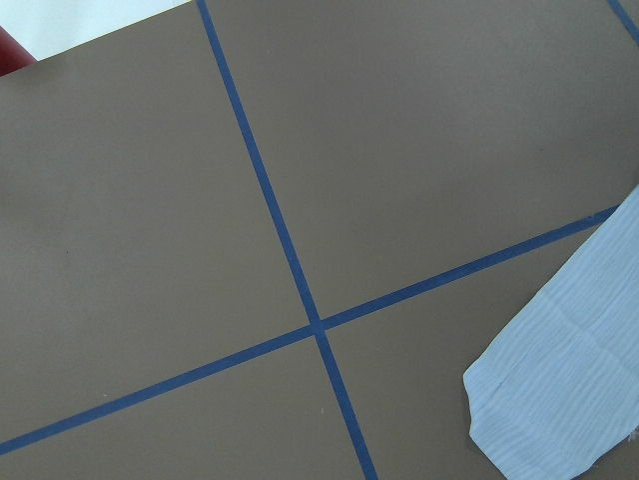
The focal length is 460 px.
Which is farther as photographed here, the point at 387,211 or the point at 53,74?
the point at 53,74

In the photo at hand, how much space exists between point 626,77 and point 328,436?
44.2 cm

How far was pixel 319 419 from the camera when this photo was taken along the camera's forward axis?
39.6cm

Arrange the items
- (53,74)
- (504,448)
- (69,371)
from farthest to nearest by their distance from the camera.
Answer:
1. (53,74)
2. (69,371)
3. (504,448)

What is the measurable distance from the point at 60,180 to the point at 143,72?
148 mm

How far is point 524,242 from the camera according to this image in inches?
16.51

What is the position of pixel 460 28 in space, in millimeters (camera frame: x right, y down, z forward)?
(148, -225, 488)

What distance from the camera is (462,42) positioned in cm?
48.3

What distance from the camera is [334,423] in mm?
394

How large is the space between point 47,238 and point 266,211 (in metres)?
0.227

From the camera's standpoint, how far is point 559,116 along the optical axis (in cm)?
44.9

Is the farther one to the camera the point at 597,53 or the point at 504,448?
the point at 597,53

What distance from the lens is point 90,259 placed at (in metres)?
0.460

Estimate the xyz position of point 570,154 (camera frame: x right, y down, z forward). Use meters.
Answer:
(0.236, -0.083, 0.437)

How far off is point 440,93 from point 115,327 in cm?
39.2

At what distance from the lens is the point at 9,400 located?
430 millimetres

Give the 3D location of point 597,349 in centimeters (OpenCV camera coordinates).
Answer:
(23.1, 8.9, 38.5)

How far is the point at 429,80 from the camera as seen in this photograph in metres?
0.475

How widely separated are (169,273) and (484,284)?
29.4 cm

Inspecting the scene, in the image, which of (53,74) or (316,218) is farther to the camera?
(53,74)

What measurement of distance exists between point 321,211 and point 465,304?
157 mm

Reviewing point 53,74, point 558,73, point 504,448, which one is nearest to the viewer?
point 504,448

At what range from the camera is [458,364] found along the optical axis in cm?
39.7
